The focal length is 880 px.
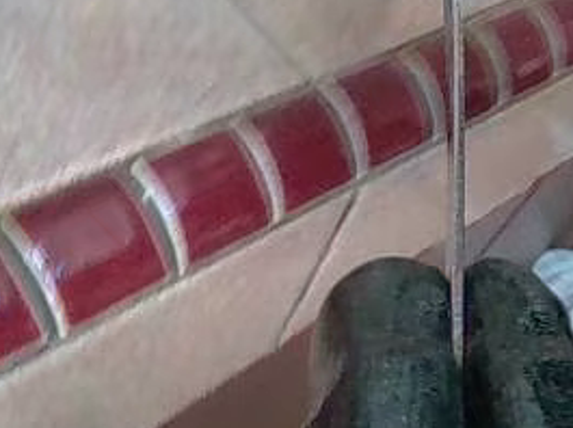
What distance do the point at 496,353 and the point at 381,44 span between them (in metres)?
0.105

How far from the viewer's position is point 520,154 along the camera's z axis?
0.199m

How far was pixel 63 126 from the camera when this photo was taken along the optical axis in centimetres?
13.9

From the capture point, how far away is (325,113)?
0.157 meters

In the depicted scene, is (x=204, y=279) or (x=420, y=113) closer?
(x=204, y=279)

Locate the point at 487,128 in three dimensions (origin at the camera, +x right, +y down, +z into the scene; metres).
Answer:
(0.042, -0.018, 0.178)

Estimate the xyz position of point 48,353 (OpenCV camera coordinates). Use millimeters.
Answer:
(-32, 19, 122)

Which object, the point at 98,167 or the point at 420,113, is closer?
the point at 98,167

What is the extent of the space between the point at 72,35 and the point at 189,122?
24 millimetres

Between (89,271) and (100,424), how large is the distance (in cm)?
3.0

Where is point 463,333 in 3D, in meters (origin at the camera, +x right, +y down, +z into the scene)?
(0.018, 0.012, 0.086)

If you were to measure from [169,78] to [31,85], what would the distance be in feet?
0.073

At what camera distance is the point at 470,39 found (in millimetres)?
179

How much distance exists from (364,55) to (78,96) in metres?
0.055

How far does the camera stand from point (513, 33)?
0.187 m

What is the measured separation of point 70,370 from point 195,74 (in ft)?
0.182

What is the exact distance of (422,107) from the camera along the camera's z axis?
0.166 metres

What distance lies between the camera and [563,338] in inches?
3.11

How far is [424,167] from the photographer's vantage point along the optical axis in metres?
0.167

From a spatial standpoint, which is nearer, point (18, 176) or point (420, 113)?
point (18, 176)

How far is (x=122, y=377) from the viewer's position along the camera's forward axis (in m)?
0.138
